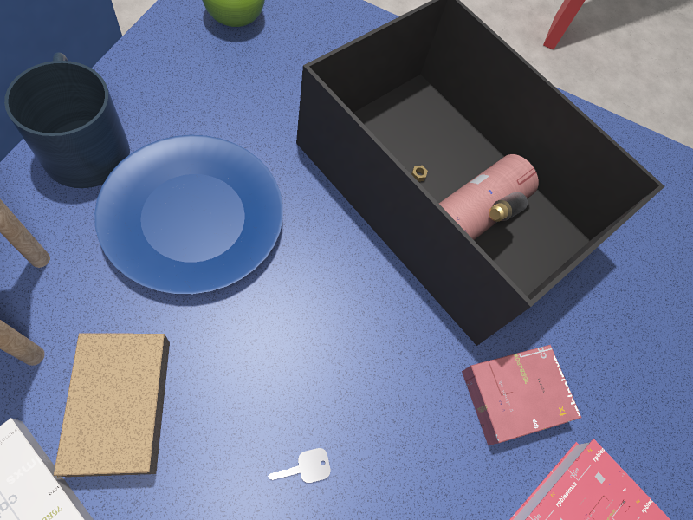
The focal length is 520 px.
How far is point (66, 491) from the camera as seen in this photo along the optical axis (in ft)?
1.35

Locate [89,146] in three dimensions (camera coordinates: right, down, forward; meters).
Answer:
(-0.241, -0.107, 0.492)

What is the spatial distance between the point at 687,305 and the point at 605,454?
224 mm

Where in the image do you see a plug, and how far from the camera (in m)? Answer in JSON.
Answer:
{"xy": [508, 206], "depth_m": 0.515}

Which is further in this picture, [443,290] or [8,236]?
[443,290]

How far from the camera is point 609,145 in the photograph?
51.3cm

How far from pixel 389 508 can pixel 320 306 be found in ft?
0.64

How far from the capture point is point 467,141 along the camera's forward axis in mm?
635

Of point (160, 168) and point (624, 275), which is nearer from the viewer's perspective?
point (160, 168)

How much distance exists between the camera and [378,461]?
0.47m

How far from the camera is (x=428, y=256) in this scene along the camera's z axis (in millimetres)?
508

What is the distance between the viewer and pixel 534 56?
5.351 ft

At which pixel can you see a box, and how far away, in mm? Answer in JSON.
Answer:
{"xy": [113, 406], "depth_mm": 431}

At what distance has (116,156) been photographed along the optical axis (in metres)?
0.53

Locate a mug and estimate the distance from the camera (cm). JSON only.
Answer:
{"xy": [67, 108], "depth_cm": 54.9}

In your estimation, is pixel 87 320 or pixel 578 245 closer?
pixel 87 320

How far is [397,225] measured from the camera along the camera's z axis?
52.2 cm

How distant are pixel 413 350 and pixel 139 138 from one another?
0.37 meters

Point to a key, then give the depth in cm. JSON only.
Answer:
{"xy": [308, 466], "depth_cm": 45.9}

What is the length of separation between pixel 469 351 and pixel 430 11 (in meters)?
0.36

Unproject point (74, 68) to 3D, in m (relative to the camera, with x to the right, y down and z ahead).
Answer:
(-0.260, -0.184, 0.503)
